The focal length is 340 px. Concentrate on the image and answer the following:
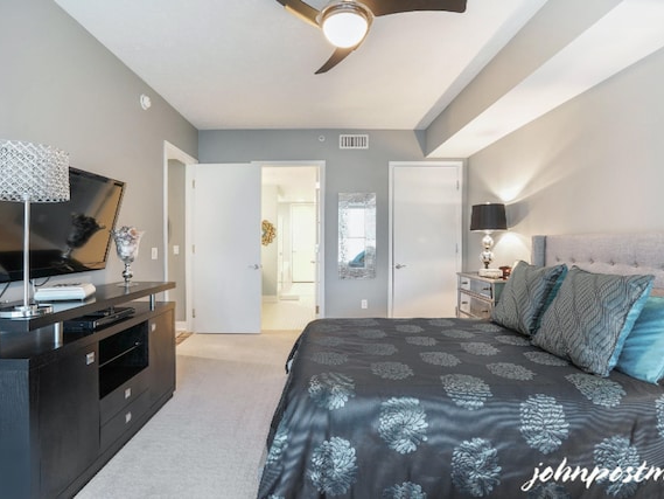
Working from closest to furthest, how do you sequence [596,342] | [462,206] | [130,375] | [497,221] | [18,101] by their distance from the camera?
[596,342] → [18,101] → [130,375] → [497,221] → [462,206]

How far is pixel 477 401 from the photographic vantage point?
4.22ft

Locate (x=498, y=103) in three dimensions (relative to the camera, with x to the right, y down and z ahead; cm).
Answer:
(133, -116, 268)

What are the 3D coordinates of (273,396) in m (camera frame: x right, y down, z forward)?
(-0.46, 1.16, 2.66)

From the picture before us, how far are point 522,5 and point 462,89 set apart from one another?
3.89 feet

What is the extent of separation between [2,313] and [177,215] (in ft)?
10.1

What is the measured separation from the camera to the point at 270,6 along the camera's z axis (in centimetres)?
209

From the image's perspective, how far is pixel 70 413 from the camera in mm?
1571

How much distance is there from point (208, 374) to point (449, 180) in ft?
12.1

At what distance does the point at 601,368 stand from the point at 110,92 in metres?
3.53

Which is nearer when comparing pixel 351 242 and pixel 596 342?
pixel 596 342

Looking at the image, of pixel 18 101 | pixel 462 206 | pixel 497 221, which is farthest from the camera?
pixel 462 206

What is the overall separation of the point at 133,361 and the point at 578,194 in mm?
3392

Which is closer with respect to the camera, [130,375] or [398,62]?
[130,375]

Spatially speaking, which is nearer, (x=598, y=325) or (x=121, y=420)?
(x=598, y=325)

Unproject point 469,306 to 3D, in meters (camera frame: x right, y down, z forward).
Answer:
(1.52, 0.63, 3.72)

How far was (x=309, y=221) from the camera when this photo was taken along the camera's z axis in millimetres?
9307

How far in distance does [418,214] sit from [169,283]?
315 cm

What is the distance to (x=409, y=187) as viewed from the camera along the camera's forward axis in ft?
14.8

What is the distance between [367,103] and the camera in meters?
3.58

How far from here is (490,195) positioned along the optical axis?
3.82m

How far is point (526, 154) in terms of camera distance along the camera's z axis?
10.1ft

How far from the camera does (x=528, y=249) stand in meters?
3.12
